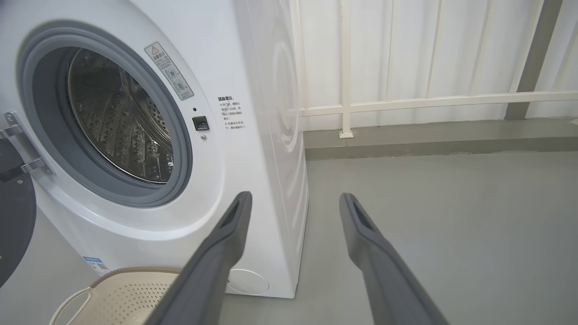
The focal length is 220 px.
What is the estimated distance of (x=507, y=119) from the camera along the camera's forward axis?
1.097 m

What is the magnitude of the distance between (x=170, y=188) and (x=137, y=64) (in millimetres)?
220

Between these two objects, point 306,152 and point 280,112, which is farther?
point 306,152

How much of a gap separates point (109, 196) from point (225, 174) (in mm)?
308

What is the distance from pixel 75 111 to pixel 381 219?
0.869 m

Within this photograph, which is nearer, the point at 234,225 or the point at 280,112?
the point at 234,225

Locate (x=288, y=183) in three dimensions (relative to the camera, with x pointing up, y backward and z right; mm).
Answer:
(-48, -497, -1)

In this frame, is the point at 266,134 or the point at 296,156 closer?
the point at 266,134

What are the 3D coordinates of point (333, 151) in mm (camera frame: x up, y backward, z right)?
(47, -1097, 219)

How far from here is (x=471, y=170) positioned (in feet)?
2.872

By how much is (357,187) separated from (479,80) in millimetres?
774

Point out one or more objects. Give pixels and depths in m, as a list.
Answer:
- white railing (406, 102): 1.027 m

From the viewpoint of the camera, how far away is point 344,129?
113.7 centimetres

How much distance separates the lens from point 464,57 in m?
0.953

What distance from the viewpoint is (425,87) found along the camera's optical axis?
1.038 meters

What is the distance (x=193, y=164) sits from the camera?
390 mm

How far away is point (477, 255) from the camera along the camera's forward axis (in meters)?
0.559

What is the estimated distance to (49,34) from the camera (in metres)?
0.305
